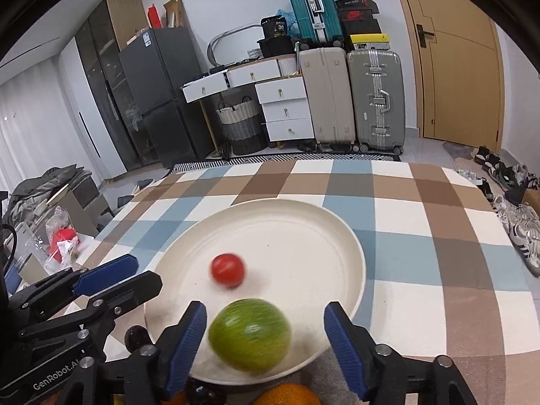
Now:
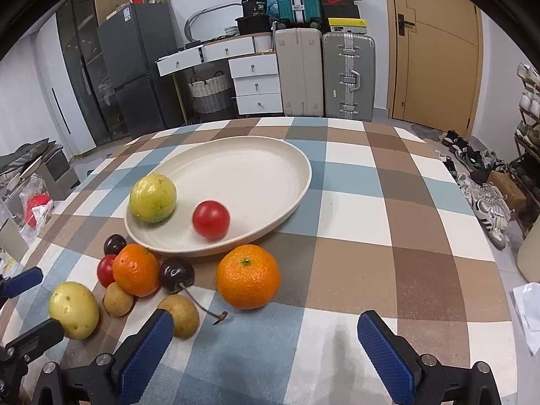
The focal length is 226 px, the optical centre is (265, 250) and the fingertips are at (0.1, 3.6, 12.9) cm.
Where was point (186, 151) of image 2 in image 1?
[211, 216]
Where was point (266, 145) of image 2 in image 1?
[305, 212]
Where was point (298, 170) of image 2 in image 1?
[347, 255]
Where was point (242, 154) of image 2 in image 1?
[277, 220]
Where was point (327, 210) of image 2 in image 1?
[380, 311]
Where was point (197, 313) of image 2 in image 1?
out of view
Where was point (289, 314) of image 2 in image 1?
out of view
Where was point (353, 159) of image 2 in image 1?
[407, 226]
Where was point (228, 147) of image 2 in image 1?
[260, 211]
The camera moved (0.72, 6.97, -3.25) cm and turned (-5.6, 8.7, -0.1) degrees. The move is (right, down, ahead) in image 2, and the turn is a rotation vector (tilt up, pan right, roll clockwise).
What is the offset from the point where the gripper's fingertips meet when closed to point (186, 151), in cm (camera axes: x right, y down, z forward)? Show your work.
In image 1: (211, 216)
Lens distortion: too large to triangulate
Depth ~ 27.3 cm
Right of the camera ~ -10.8 cm
Down from the camera ~ -13.4 cm
Offset = (right, down, depth) - fingertips = (-10.8, -13.4, 27.3) - (0.1, 3.6, 12.9) = (-10.9, -17.0, 14.4) cm
Between the fingers? no
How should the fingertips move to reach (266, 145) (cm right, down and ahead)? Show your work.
In image 1: (305, 212)
Lens distortion: too large to triangulate
Depth ~ 26.2 cm
Right of the camera ~ 0.2 cm
Down from the camera ~ -13.1 cm
Offset = (right, down, depth) - fingertips = (0.2, -13.1, 26.2) - (0.1, 3.6, 12.9) = (0.1, -16.7, 13.3) cm
Between the fingers? no
